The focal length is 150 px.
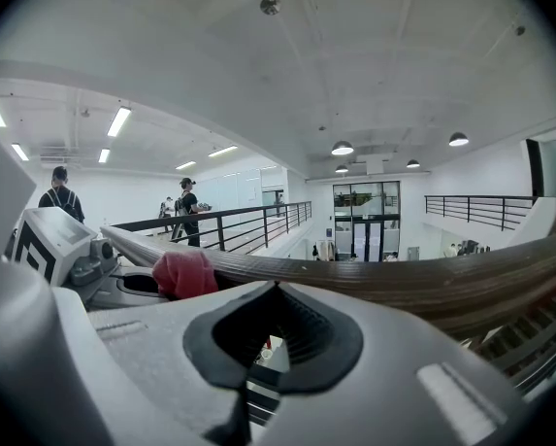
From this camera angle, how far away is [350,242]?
729.0cm

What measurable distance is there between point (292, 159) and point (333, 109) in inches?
74.22

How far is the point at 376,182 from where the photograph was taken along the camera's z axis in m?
6.32

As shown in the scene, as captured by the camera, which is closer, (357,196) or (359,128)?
(359,128)

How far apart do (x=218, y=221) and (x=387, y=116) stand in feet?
17.13

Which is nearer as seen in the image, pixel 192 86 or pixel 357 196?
pixel 192 86

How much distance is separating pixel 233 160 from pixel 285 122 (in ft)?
9.21

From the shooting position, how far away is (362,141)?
4.76m

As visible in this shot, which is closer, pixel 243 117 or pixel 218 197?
pixel 243 117

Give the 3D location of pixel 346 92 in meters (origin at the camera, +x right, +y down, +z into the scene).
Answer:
(1.653, -3.051, 2.506)

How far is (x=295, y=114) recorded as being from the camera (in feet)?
11.32

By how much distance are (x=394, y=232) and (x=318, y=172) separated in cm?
502.9

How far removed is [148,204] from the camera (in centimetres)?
498.6

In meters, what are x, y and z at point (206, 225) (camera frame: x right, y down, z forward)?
(-3.266, 0.167, 6.278)

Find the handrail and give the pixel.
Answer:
[428,278]

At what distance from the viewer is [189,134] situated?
12.677 feet

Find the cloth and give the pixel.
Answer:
(186, 274)

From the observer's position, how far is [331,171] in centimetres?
674.3

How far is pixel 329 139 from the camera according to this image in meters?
4.82
